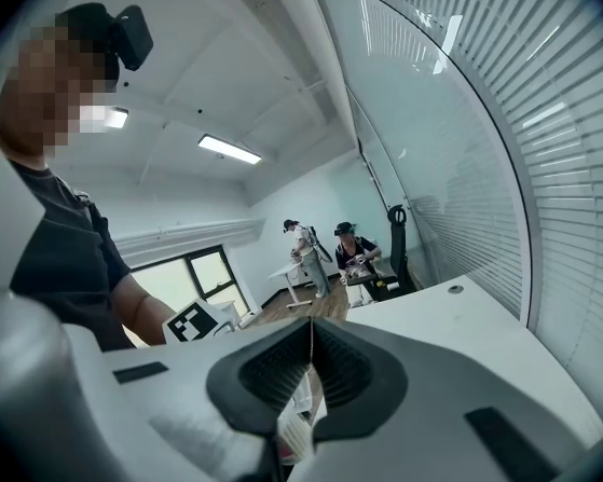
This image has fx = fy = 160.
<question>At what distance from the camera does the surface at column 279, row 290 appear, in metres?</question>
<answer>4.12 metres</answer>
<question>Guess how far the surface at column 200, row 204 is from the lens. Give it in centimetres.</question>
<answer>289 centimetres</answer>
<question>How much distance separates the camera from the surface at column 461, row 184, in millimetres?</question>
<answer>389 millimetres</answer>
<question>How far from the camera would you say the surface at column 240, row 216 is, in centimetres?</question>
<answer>376 centimetres</answer>
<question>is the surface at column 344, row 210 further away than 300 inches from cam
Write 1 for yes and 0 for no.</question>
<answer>0</answer>
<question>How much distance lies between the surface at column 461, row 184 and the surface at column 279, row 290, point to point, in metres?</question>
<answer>4.15 metres</answer>
